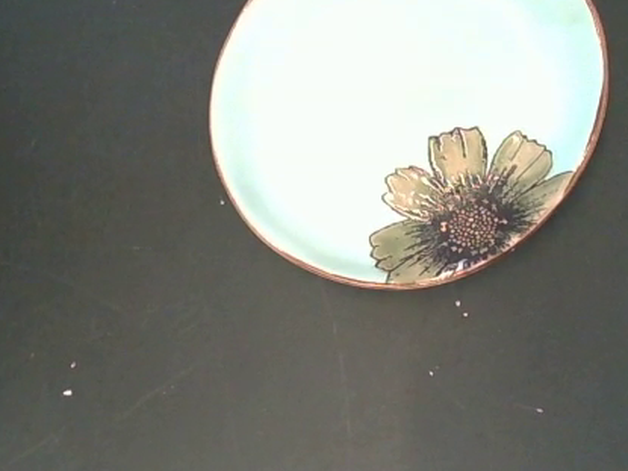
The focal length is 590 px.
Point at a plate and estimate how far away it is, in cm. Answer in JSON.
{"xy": [407, 103], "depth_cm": 31.5}
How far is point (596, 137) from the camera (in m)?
0.276
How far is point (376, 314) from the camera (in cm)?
32.2
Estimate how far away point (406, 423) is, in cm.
31.5
